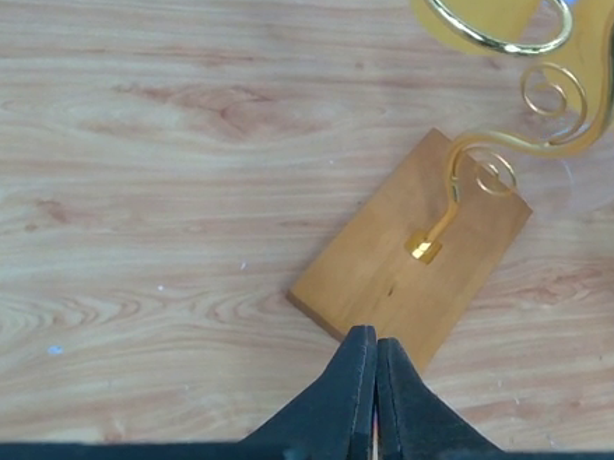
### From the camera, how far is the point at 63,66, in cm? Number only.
52.5

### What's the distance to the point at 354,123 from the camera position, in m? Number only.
0.558

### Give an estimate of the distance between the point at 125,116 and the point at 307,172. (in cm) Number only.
15.3

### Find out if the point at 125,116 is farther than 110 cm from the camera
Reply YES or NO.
NO.

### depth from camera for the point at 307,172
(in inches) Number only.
20.8

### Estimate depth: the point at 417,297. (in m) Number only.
0.477

